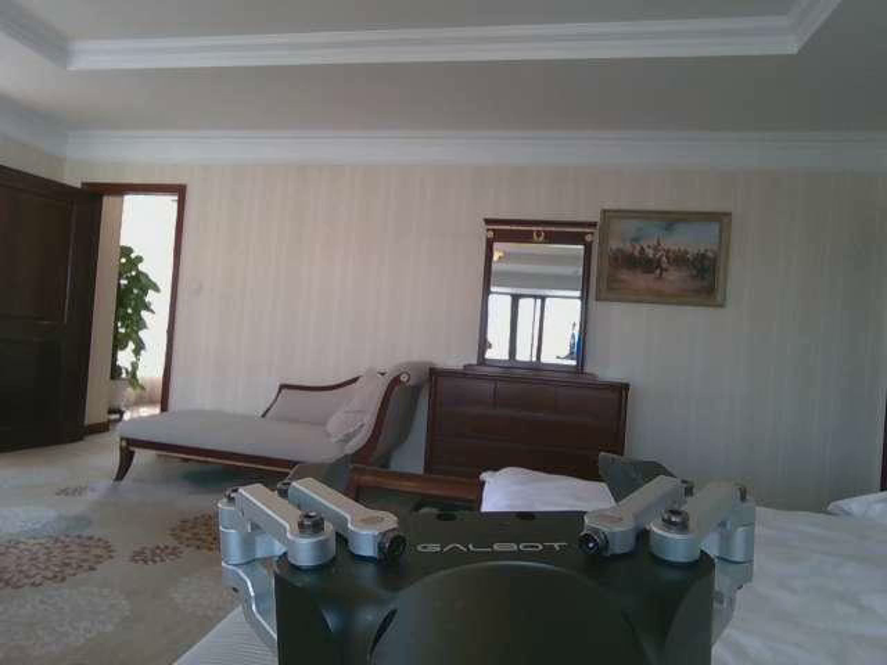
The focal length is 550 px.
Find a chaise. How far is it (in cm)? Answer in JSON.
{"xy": [358, 416], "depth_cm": 331.7}
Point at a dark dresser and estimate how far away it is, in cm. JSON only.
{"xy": [494, 416], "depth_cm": 324.8}
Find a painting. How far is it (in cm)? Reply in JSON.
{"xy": [657, 255], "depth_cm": 355.2}
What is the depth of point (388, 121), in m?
3.656
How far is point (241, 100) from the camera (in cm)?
348.3
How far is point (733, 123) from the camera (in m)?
3.320
